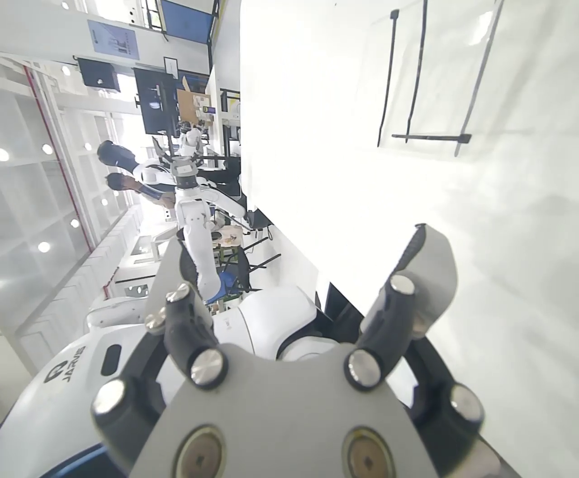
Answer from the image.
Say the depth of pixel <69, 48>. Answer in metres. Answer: 3.1 m
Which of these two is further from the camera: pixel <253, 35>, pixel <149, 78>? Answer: pixel <149, 78>
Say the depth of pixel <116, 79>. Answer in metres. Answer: 3.4 m
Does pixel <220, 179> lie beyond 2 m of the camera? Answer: yes
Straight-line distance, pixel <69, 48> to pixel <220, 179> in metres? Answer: 3.3 m
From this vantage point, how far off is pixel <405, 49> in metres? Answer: 0.2 m
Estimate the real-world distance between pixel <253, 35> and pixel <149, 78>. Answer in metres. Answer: 3.8 m
